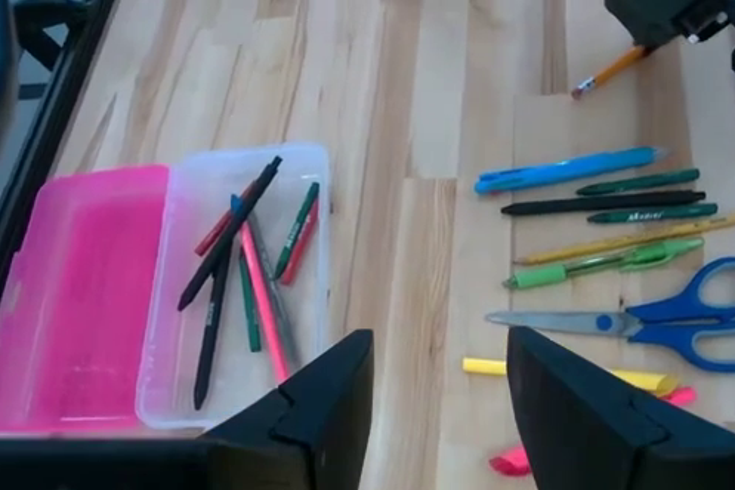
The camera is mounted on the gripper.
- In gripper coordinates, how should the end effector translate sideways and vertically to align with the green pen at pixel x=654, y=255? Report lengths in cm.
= 16.8 to the right; 5.0 down
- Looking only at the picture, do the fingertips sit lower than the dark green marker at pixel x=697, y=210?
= yes
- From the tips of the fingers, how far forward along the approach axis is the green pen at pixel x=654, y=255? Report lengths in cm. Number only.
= 22.2
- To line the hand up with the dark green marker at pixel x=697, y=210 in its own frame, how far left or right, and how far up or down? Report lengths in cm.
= 20.3 to the right; 2.3 down
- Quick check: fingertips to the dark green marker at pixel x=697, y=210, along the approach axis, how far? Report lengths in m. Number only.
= 0.240
